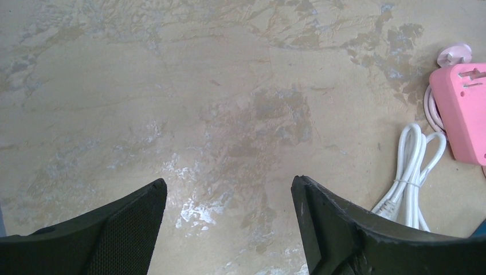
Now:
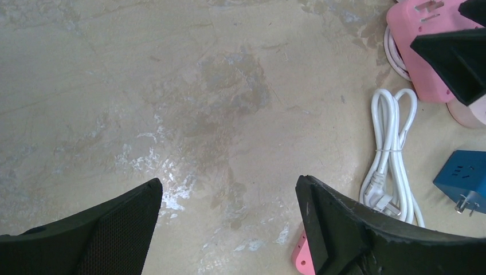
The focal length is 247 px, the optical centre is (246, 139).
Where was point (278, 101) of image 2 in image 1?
[319, 138]
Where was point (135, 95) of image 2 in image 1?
[192, 112]
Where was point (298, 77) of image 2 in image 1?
[340, 119]
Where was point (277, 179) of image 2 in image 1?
hidden
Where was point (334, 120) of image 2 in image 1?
[368, 164]
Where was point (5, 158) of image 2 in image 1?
[72, 147]
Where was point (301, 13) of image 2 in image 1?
[350, 64]
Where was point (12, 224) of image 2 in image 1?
[63, 207]
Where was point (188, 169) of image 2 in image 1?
[226, 186]
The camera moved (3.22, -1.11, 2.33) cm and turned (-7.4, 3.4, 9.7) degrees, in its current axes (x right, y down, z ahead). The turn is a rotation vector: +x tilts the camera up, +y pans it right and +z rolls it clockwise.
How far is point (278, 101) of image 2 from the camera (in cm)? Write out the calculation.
In image 1: (319, 138)
Lens distortion: small
With the camera's turn undone = (319, 138) rotated by (7.4, -3.4, -9.7) degrees = (300, 95)
Parallax in x = 300 - 278 = 22 px
Pixels from centre = 300 - 246 = 54 px
Depth = (focal length × move right - pixels from centre × move ahead) / parallax = (247 × 3.22 - 54 × 2.33) / 22 = (795.34 - 125.82) / 22 = 669.52 / 22 = 30.4 cm
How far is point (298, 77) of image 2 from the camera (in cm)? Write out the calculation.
In image 1: (340, 119)
Lens distortion: small
With the camera's turn undone = (340, 119) rotated by (7.4, -3.4, -9.7) degrees = (318, 73)
Parallax in x = 318 - 298 = 20 px
Pixels from centre = 318 - 246 = 72 px
Depth = (focal length × move right - pixels from centre × move ahead) / parallax = (247 × 3.22 - 72 × 2.33) / 20 = (795.34 - 167.76) / 20 = 627.58 / 20 = 31.4 cm
